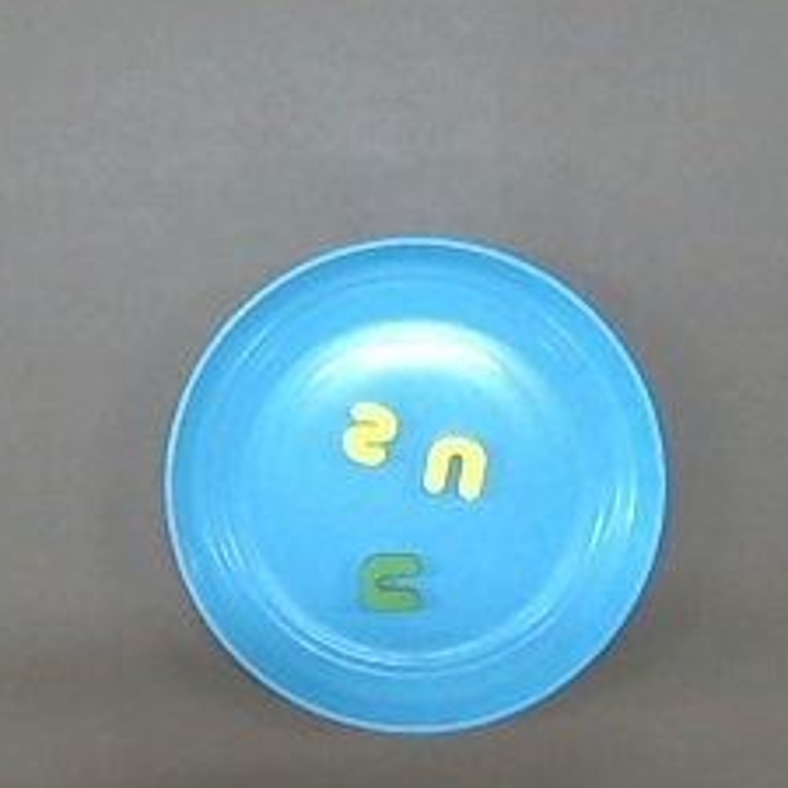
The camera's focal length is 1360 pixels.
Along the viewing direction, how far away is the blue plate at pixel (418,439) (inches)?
About 21.8 inches
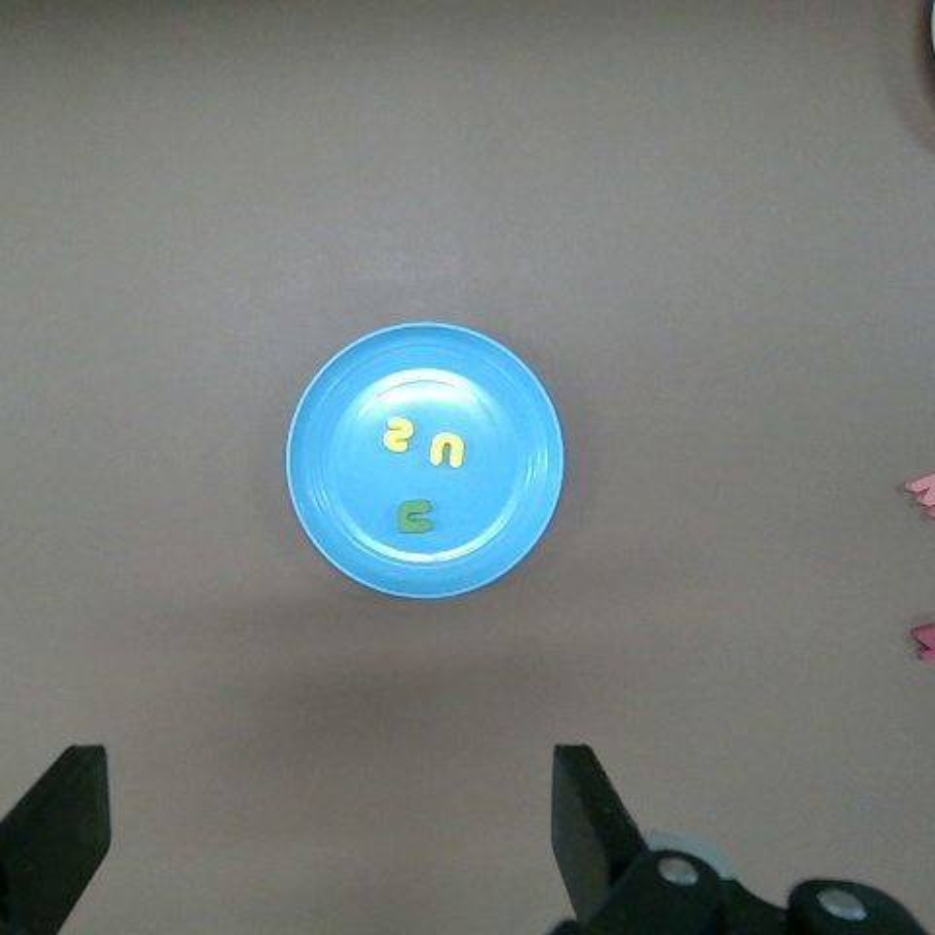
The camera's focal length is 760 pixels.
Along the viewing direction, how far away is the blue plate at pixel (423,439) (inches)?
About 21.9 inches
